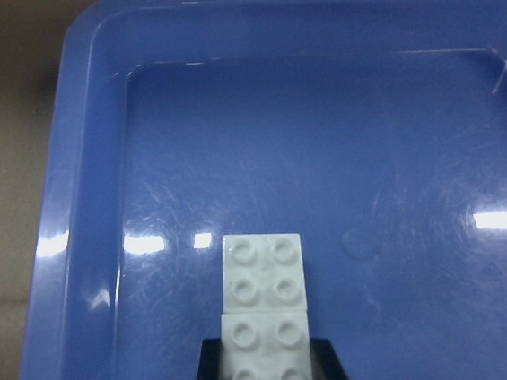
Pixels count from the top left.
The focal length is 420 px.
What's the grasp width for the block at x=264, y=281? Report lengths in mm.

31

